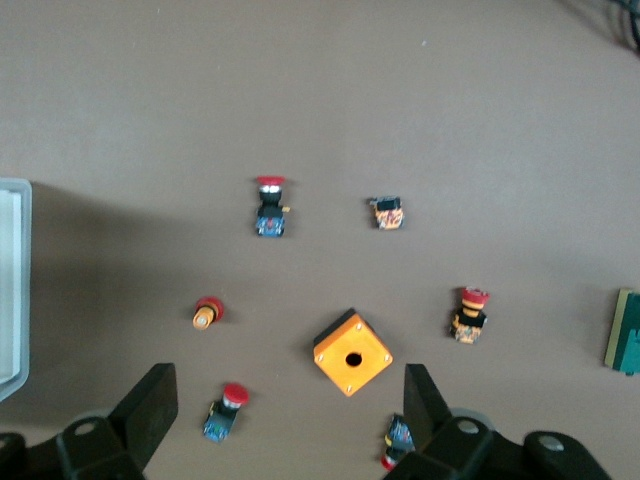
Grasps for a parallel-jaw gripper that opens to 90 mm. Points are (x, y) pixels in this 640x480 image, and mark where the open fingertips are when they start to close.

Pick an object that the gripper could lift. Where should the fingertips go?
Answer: [[251, 206], [290, 206]]

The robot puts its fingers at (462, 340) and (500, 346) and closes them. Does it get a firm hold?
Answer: No

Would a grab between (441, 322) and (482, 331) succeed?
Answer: Yes

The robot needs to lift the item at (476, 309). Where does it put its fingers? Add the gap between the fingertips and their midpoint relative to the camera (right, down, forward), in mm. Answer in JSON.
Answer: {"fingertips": [[439, 312], [489, 327]], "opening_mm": 79, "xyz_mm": [206, 110, 560]}

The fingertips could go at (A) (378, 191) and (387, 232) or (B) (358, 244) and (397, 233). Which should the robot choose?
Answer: A

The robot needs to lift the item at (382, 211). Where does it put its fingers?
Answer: [[366, 217], [405, 206]]

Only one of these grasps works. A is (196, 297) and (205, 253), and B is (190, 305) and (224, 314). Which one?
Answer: B

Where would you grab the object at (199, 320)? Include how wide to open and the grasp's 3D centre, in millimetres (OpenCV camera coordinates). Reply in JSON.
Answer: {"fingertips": [[202, 334], [213, 292]], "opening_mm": 62, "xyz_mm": [-156, 94, 526]}

